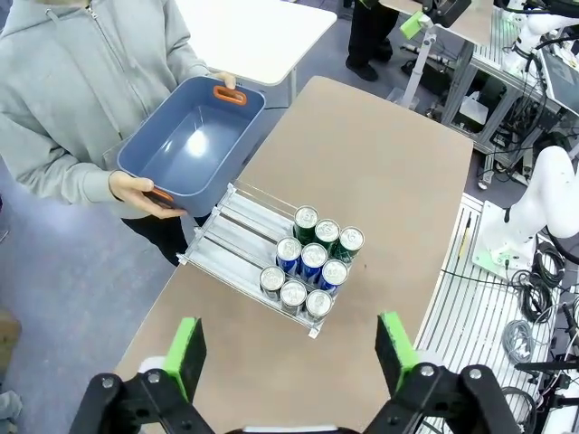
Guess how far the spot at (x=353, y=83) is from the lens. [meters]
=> 2.343 m
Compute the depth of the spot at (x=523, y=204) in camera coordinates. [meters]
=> 0.742 m
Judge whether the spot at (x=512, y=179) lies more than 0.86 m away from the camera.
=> yes
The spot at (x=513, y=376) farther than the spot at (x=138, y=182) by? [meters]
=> 0.255 m
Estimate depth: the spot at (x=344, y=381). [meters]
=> 0.663 m
